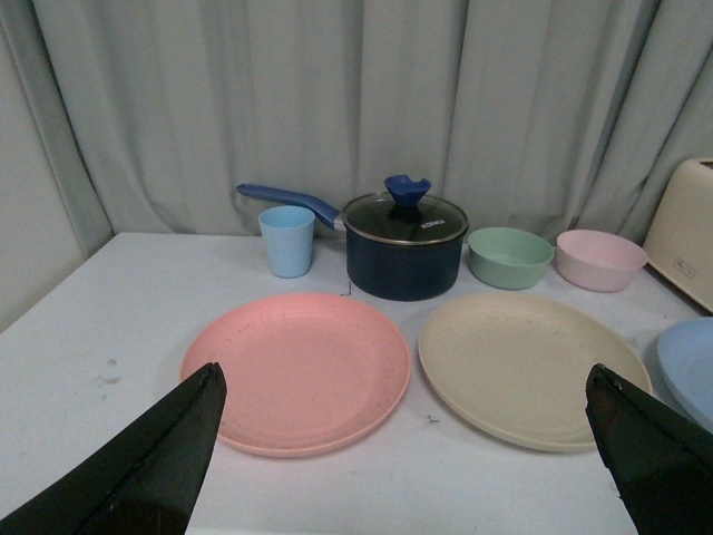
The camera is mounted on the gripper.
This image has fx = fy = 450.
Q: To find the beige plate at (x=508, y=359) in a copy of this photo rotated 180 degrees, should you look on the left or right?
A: left
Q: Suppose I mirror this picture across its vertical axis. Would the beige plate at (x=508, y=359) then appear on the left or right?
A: left
